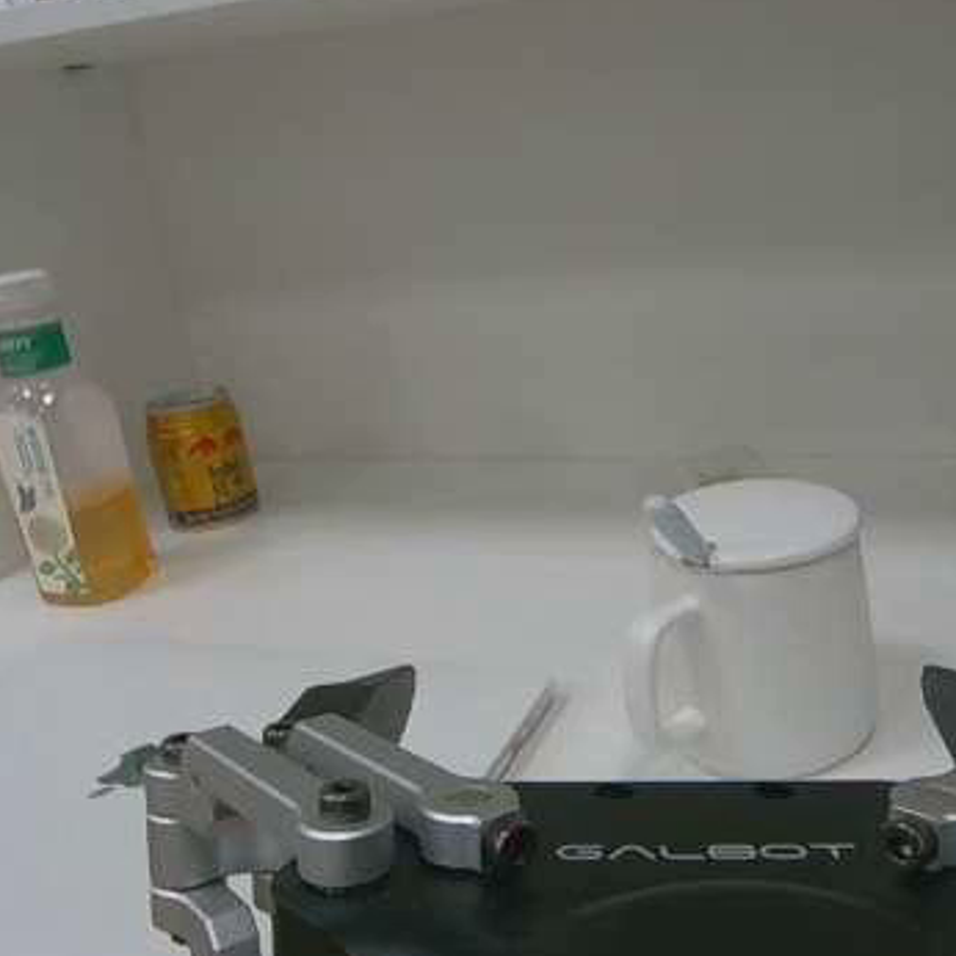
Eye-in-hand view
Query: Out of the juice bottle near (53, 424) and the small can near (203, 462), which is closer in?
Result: the juice bottle
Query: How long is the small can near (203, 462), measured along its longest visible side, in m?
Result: approximately 0.094 m
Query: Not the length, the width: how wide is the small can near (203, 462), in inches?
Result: approximately 2.4 in
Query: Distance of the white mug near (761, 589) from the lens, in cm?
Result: approximately 39.9 cm
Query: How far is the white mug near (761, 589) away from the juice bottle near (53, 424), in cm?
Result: approximately 45.4 cm
